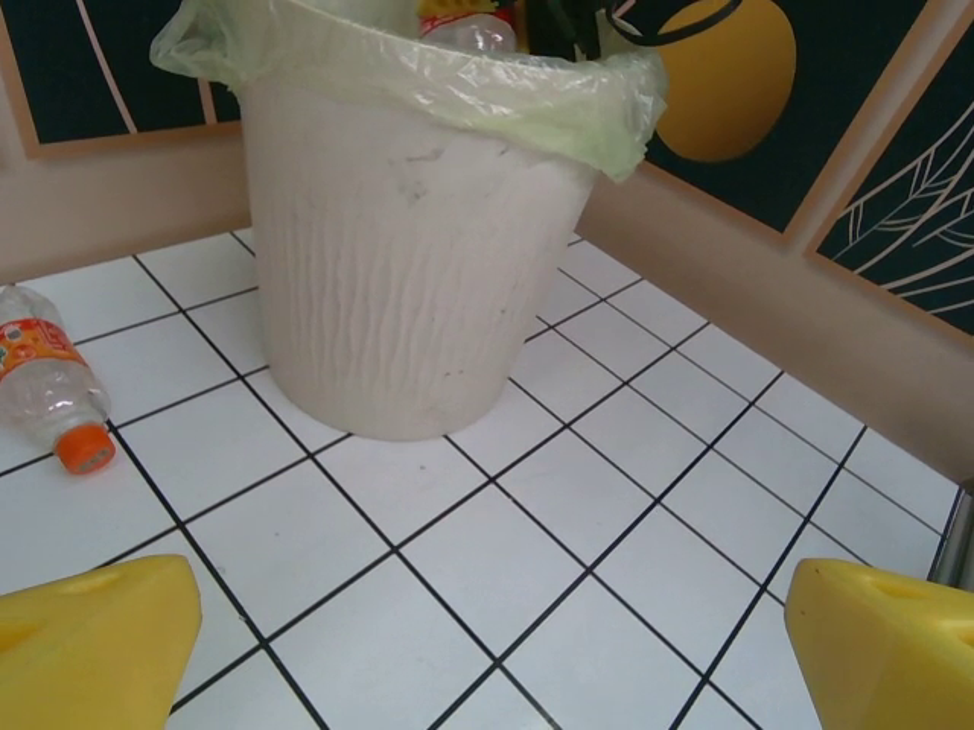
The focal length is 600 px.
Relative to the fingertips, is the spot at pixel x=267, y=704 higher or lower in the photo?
Lower
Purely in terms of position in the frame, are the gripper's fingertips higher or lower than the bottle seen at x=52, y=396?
Lower
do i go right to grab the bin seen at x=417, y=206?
No
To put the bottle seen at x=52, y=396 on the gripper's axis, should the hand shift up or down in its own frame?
Down
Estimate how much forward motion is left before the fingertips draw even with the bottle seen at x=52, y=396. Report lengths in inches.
About 10.7 inches
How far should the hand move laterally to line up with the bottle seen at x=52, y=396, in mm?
285 millimetres to the left
